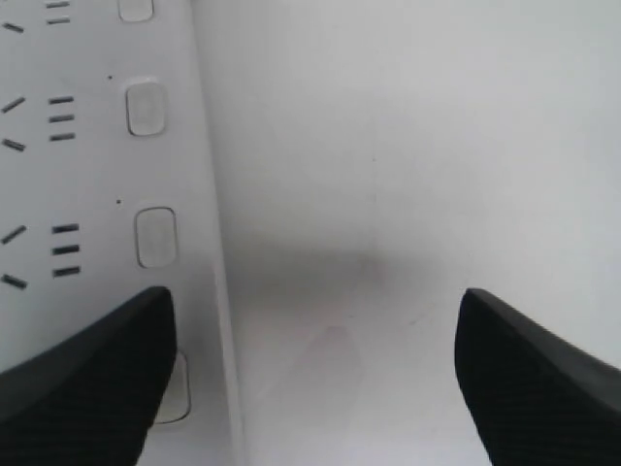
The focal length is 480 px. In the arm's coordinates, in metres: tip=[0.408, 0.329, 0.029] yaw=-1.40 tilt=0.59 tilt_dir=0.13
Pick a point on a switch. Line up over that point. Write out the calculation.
Switch: at (179, 389)
Where the gripper would land: (307, 338)
Gap right in the image ≈ -0.037 m
Gap up in the image ≈ -0.014 m
Image right, in the arm's axes = (cos(yaw), sin(yaw)) = (cos(-1.40), sin(-1.40)) = (0.170, -0.985)
Image up, in the arm's axes = (-sin(yaw), cos(yaw)) = (0.985, 0.170)
Move = gap right × image right + gap up × image up = -0.037 × (0.170, -0.985) + (-0.014) × (0.985, 0.170) = (-0.020, 0.034) m
New position = tip + move = (0.408, 0.329) + (-0.020, 0.034) = (0.388, 0.363) m
Distance to move = √((-0.020)² + 0.034²) = 0.039 m
Lined up to begin with (within 0.02 m)? 0.039 ≥ 0.02, so no
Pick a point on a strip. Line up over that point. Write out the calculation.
Strip: at (98, 175)
Where the gripper would land: (307, 338)
Gap right in the image ≈ -0.065 m
Gap up in the image ≈ 0.047 m
Image right, in the arm's axes = (cos(yaw), sin(yaw)) = (cos(-1.40), sin(-1.40)) = (0.170, -0.985)
Image up, in the arm's axes = (-sin(yaw), cos(yaw)) = (0.985, 0.170)
Move = gap right × image right + gap up × image up = -0.065 × (0.170, -0.985) + 0.047 × (0.985, 0.170) = (0.035, 0.072) m
New position = tip + move = (0.408, 0.329) + (0.035, 0.072) = (0.443, 0.401) m
Distance to move = √(0.035² + 0.072²) = 0.080 m
Lined up to begin with (within 0.02 m)? 0.080 ≥ 0.02, so no
